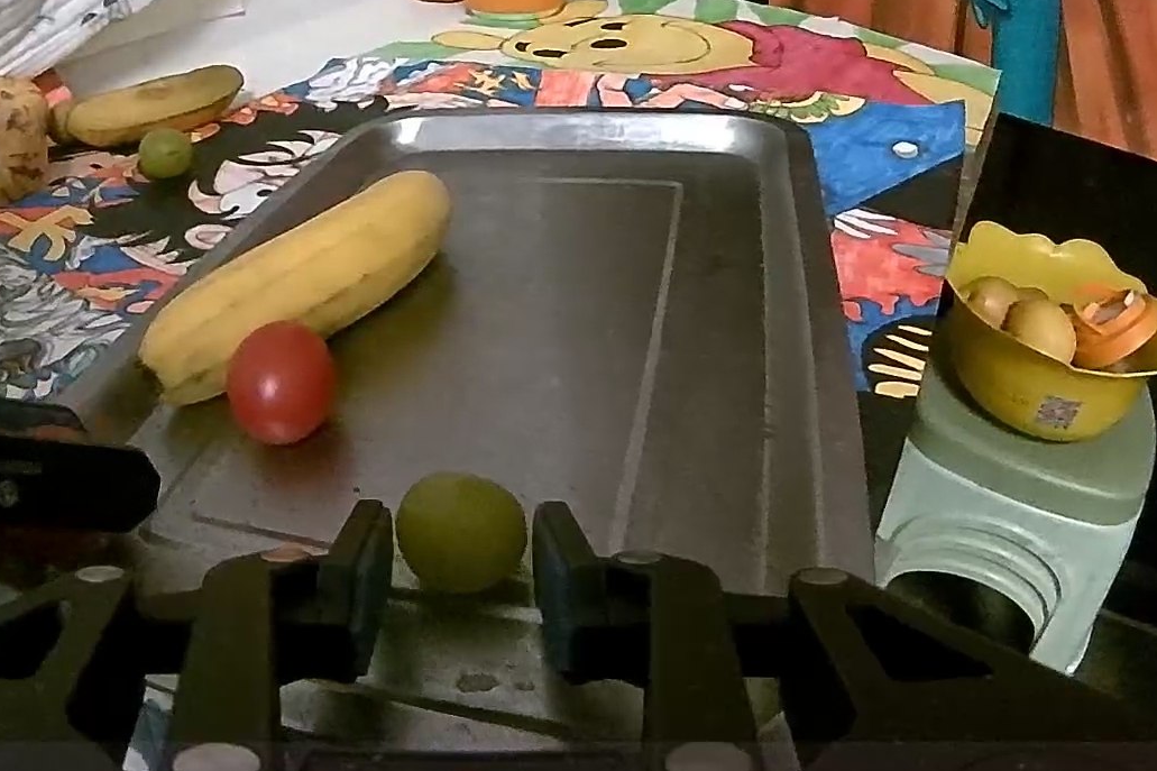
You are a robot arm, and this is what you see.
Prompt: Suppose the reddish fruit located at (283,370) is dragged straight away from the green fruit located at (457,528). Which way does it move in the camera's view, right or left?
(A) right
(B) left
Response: (B)

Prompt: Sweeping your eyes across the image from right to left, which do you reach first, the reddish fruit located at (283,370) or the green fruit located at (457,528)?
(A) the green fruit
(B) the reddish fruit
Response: (A)

